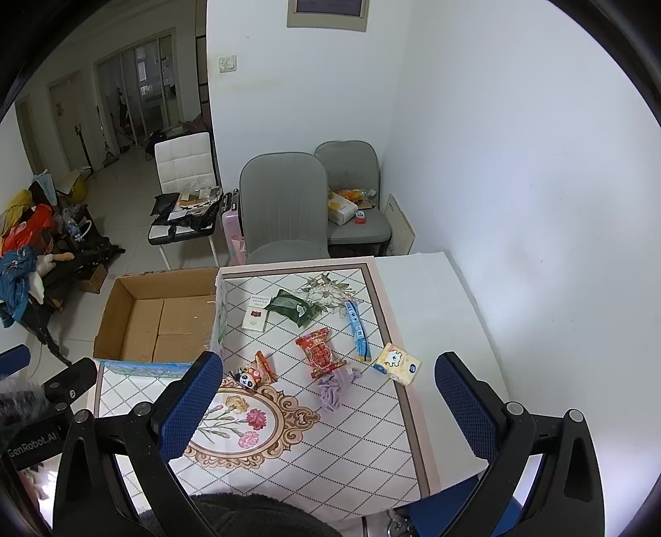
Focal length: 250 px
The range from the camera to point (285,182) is 1011 millimeters.
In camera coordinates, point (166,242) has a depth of 1226 millimeters.
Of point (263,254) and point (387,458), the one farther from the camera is point (263,254).
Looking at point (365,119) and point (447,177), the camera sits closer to point (447,177).
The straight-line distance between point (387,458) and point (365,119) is 1458 millimeters.
